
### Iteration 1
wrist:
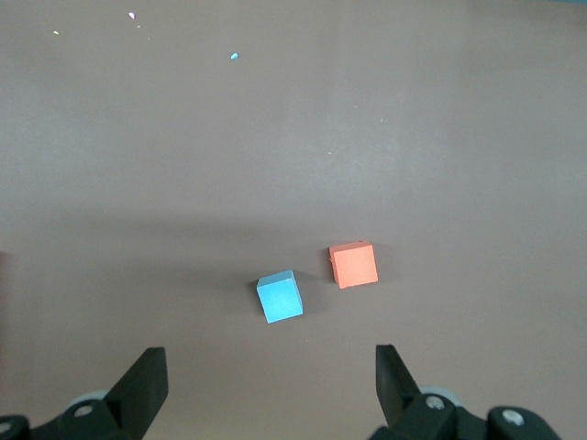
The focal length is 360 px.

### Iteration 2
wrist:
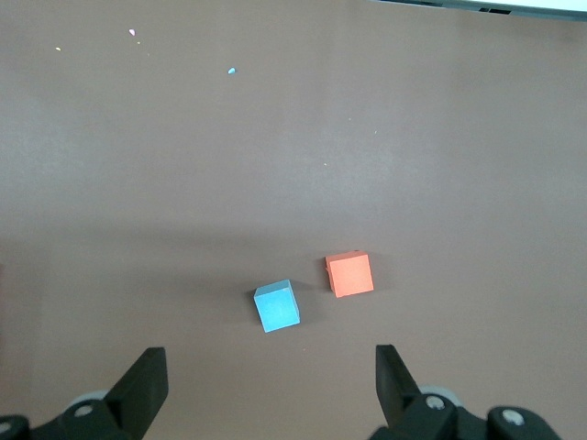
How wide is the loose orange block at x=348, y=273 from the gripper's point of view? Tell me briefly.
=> Around 6.8 cm, I'd say.
